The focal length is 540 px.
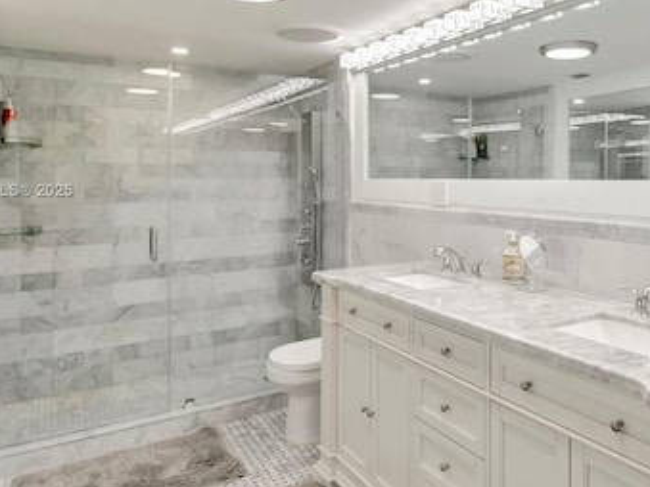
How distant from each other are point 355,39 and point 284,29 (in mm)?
392

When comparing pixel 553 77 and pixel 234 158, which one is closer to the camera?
pixel 553 77

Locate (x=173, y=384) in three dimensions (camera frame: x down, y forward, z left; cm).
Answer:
(87, 378, 89)

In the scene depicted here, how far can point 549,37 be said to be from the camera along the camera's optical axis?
1.90 meters

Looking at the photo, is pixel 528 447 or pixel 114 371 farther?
pixel 114 371

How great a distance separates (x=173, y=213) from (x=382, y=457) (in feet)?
7.72

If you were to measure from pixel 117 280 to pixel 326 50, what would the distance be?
6.56ft

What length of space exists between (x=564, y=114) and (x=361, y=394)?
1.41m

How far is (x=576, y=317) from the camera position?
1612 millimetres

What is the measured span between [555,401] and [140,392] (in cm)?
299

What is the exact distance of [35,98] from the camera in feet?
11.8

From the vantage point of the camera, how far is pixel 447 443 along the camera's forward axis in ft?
5.80

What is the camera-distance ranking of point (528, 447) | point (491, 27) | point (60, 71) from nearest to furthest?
1. point (528, 447)
2. point (491, 27)
3. point (60, 71)

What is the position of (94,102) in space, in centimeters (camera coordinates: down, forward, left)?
(-91, 370, 139)

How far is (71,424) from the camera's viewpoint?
135 inches

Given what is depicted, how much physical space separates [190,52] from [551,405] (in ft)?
9.79

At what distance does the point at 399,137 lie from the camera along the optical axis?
9.76ft

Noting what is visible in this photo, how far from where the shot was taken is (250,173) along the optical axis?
13.2ft

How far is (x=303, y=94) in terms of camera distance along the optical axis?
3827 millimetres

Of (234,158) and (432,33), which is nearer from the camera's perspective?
(432,33)

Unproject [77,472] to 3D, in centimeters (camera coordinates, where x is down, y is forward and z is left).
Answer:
(109, 307, 114)

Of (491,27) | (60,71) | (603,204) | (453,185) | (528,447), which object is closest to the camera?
(528,447)

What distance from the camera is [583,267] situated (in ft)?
6.01
